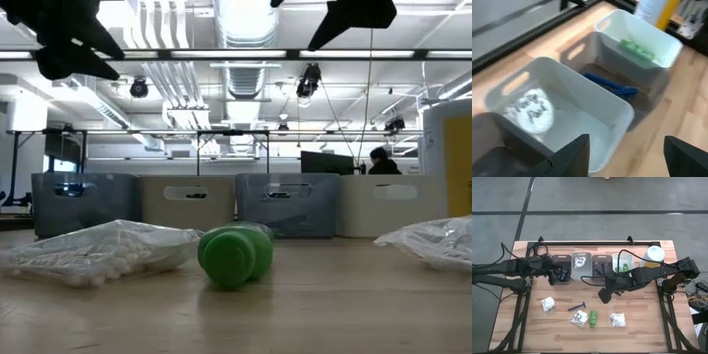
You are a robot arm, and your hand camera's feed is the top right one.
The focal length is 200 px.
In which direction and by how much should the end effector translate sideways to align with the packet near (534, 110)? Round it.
Looks like 0.13 m left.
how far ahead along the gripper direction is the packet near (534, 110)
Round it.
That'd be 0.20 m.
